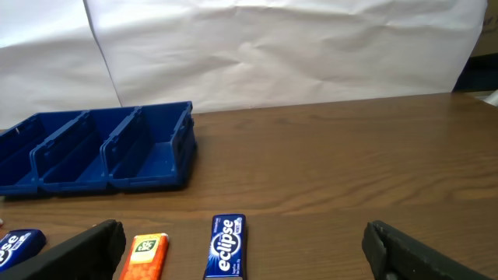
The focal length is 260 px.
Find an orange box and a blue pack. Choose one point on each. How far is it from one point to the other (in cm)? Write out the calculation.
Orange box: pixel (142, 268), depth ≈ 25.4 cm
Blue pack: pixel (226, 267), depth ≈ 24.3 cm
Gap across the image ≈ 8.5 cm
Depth gap = 25.4 − 24.3 = 1.1 cm
Distance = √(gap across the image² + depth gap²) = √(8.5² + 1.1²) = 8.6 cm
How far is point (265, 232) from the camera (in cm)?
30.2
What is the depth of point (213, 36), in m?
0.53
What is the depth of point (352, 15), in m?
0.52
